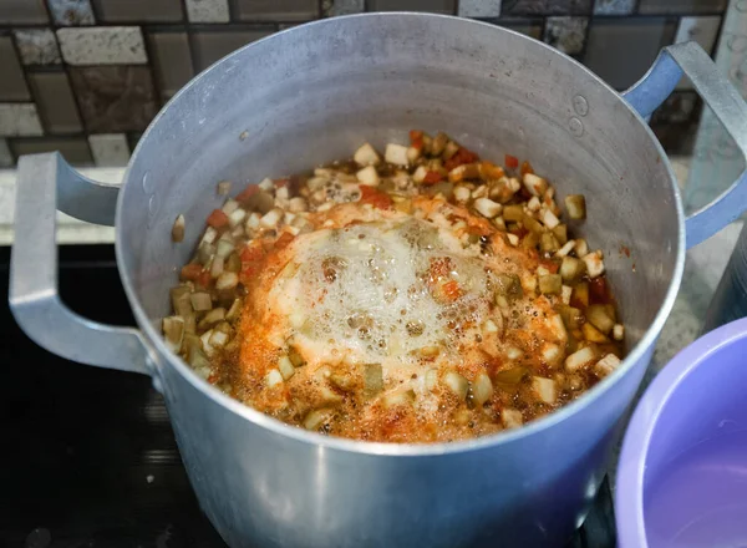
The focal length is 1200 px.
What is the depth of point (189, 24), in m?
0.893
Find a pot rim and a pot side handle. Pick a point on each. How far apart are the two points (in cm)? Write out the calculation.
Pot rim: at (404, 450), depth ~ 60.0 cm
Pot side handle: at (41, 264), depth ~ 64.9 cm
Difference across the image ~ 21.6 cm
Depth difference = 64.9 - 60.0 = 4.9 cm
Total distance = sqrt(difference across the image**2 + depth difference**2) = sqrt(21.6**2 + 4.9**2) = 22.1 cm
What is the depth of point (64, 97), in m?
0.937
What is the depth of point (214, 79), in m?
0.776
